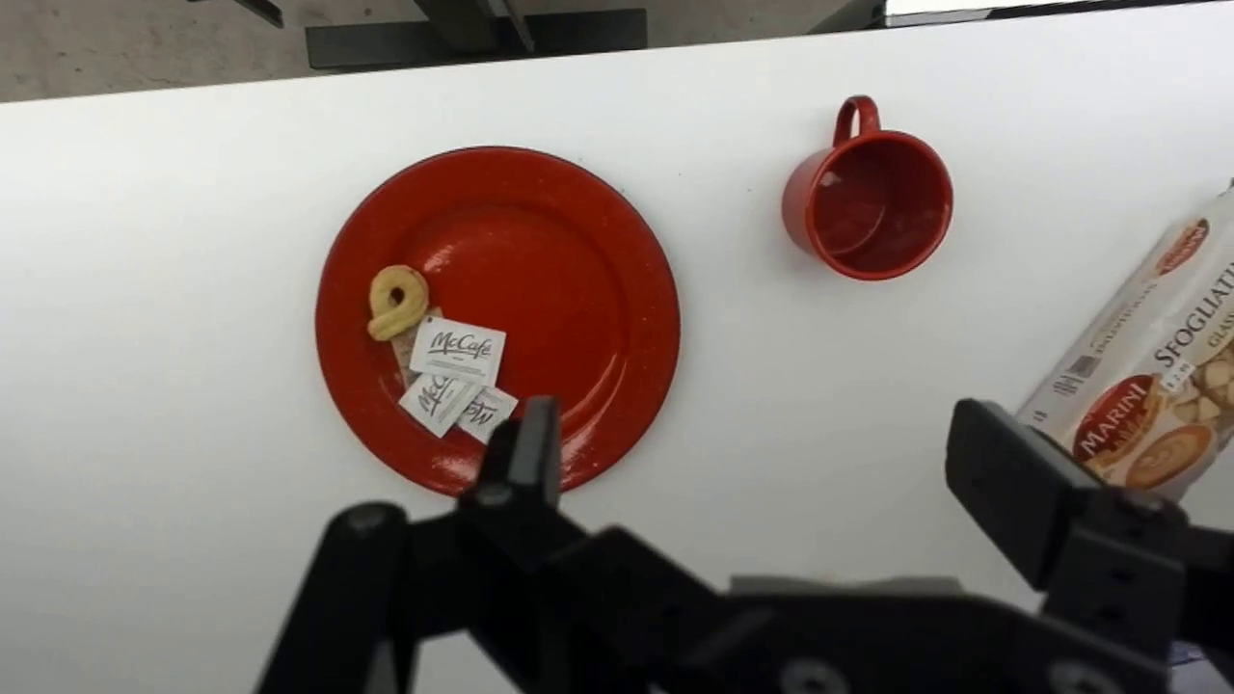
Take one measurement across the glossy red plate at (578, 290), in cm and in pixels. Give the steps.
True size: about 25.9 cm
Opposite edges: (316, 330), (679, 308)
Size in pixels = sqrt((679 - 316)^2 + (330 - 308)^2) = 364 px
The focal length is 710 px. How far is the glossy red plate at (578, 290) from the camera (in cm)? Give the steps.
Distance from the camera = focal length * true size / size in pixels = 710 * 25.9 / 364 = 50.5 cm
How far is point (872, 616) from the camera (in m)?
0.092
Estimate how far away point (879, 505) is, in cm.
55.9
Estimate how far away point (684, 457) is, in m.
0.548
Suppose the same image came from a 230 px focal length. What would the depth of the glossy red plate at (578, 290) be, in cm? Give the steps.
Distance from the camera = focal length * true size / size in pixels = 230 * 25.9 / 364 = 16.4 cm
